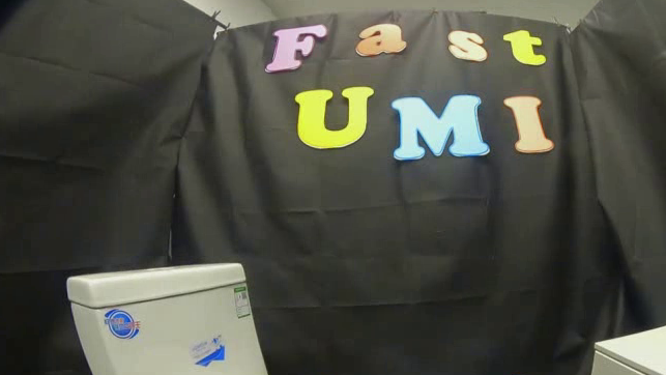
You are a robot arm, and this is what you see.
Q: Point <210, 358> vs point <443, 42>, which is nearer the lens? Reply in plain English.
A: Point <210, 358> is nearer.
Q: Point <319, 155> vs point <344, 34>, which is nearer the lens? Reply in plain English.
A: Point <319, 155> is nearer.
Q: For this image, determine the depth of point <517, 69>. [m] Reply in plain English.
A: It's 1.28m away.
